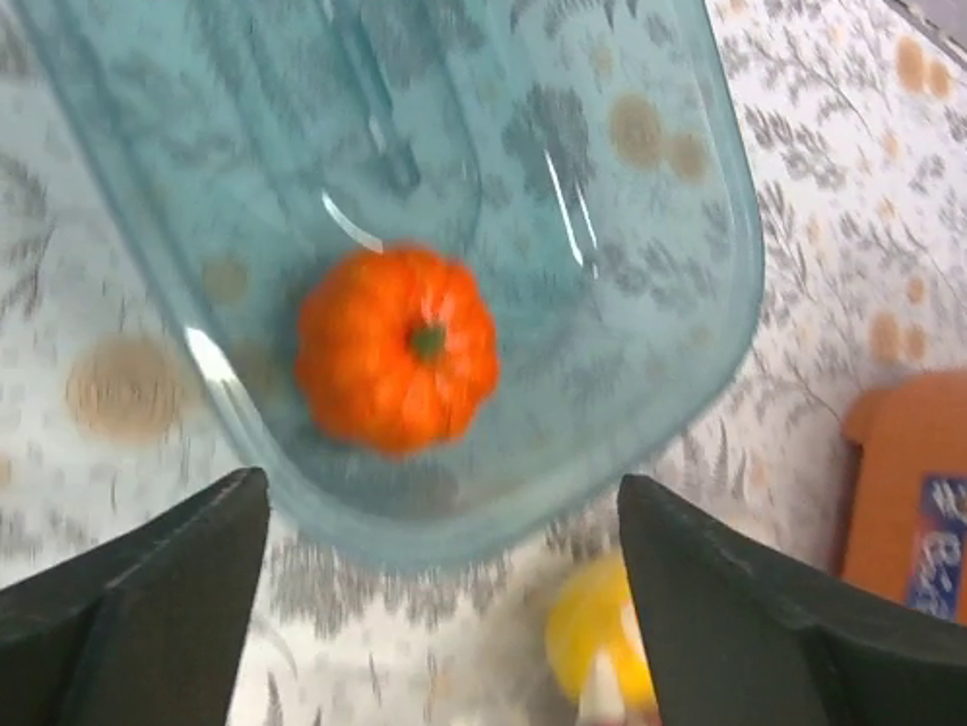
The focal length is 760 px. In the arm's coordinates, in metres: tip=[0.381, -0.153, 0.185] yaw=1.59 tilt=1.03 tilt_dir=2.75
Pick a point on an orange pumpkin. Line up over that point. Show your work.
Orange pumpkin: at (399, 348)
Going straight down, the gripper lands at: (203, 455)
Gap right in the image ≈ 0.053 m
Gap up in the image ≈ 0.039 m
Image right, in the arm's axes = (cos(yaw), sin(yaw)) = (cos(1.59), sin(1.59)) = (-0.019, 1.000)
Image up, in the arm's axes = (-sin(yaw), cos(yaw)) = (-1.000, -0.019)
Move = gap right × image right + gap up × image up = 0.053 × (-0.019, 1.000) + 0.039 × (-1.000, -0.019) = (-0.040, 0.052) m
Target = tip + move = (0.381, -0.153) + (-0.040, 0.052) = (0.341, -0.101) m
Distance to move = √((-0.040)² + 0.052²) = 0.066 m
Already lined up (within 0.02 m)? 0.066 ≥ 0.02, so no
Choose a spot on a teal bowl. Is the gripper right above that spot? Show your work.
Teal bowl: at (696, 218)
Going straight down, the gripper lands at: (203, 455)
Gap right in the image ≈ 0.269 m
Gap up in the image ≈ 0.127 m
Image right, in the arm's axes = (cos(yaw), sin(yaw)) = (cos(1.59), sin(1.59)) = (-0.019, 1.000)
Image up, in the arm's axes = (-sin(yaw), cos(yaw)) = (-1.000, -0.019)
Move = gap right × image right + gap up × image up = 0.269 × (-0.019, 1.000) + 0.127 × (-1.000, -0.019) = (-0.132, 0.267) m
Target = tip + move = (0.381, -0.153) + (-0.132, 0.267) = (0.249, 0.114) m
Distance to move = √((-0.132)² + 0.267²) = 0.298 m
Lined up (within 0.02 m)? 0.298 ≥ 0.02, so no
